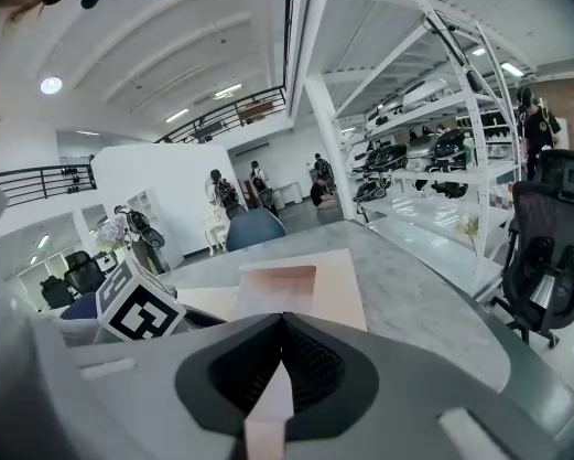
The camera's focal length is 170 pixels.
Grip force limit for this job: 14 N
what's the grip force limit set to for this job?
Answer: The grip force limit is 14 N.
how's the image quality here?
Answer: The scene is brightly lit but looks soft and smeared, with strong fisheye distortion.
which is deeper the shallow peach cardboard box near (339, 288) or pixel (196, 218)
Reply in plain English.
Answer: Given the shallow peach cardboard box near (339, 288) and pixel (196, 218), the farther one from the lens is pixel (196, 218).
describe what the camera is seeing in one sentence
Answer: A wide-angle view from a gripper over a grey marbled table with a shallow pinkish box and a marker cube on it, in a large white workshop with shelves, chairs and several people wearing packs in the background.
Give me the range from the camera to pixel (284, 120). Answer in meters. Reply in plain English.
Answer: The distance between the lens and pixel (284, 120) is 4.20 m.
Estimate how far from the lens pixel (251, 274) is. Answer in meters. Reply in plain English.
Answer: The camera is separated from pixel (251, 274) by 0.36 m.
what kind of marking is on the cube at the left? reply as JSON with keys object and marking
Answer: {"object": "cube", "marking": "black and white square fiducial-style pattern"}
